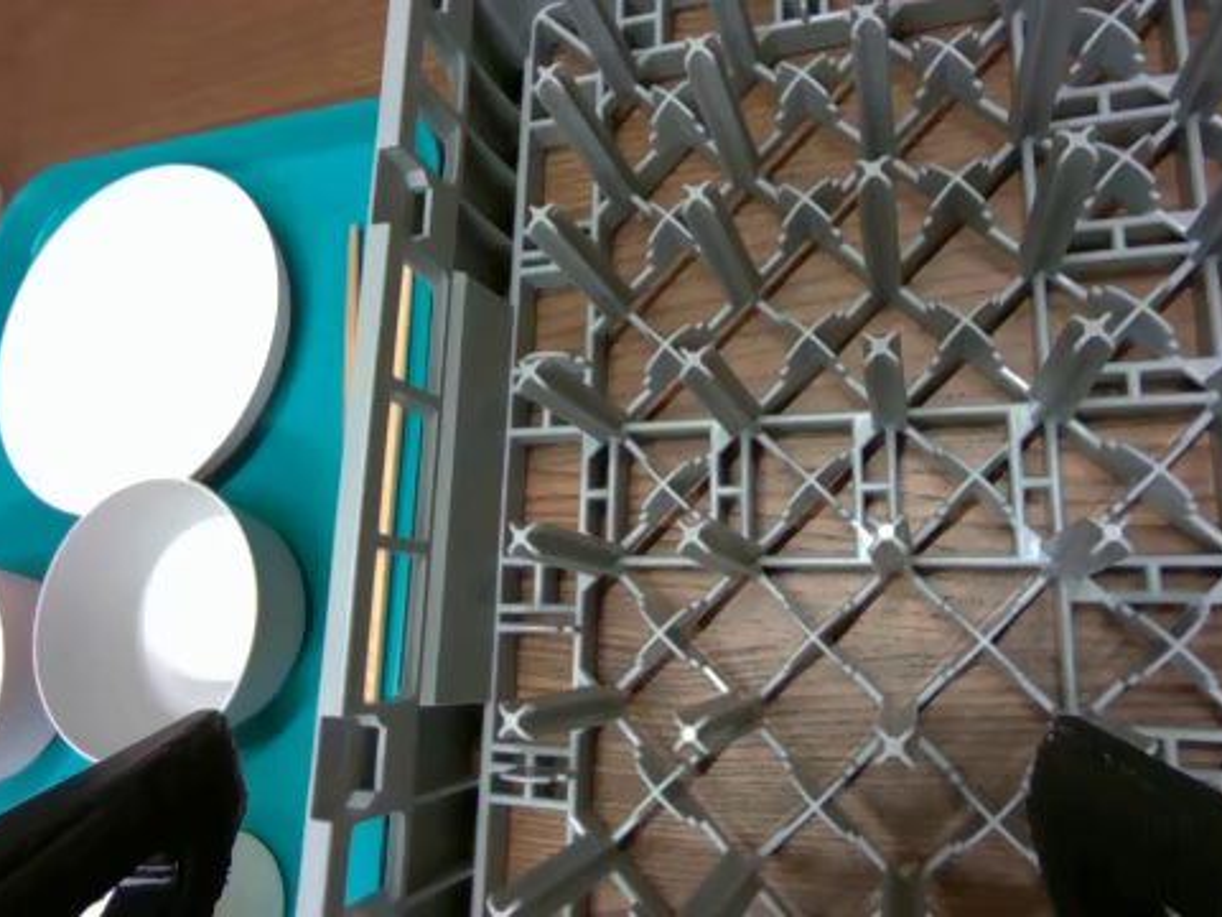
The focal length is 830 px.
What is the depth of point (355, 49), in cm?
45.4
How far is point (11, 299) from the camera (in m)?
0.48
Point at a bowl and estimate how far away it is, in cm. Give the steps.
Position in the image: (171, 597)
Endpoints: (34, 642), (298, 574)
Apparent size = sqrt((298 - 34)^2 + (642 - 574)^2) = 273 px
Physical size ≈ 11.7 cm
Depth = focal length * physical size / apparent size = 830 * 11.7 / 273 = 35.6 cm
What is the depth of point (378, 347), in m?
0.27
